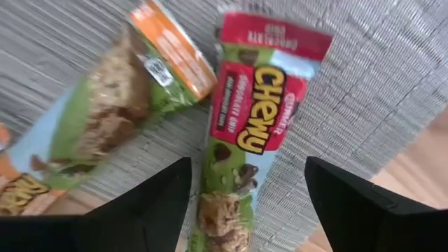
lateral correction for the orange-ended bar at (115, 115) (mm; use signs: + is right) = -56
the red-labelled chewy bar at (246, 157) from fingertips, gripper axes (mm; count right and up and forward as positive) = [-3, +11, -14]
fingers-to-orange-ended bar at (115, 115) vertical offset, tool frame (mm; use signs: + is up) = +28
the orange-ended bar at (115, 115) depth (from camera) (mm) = 91
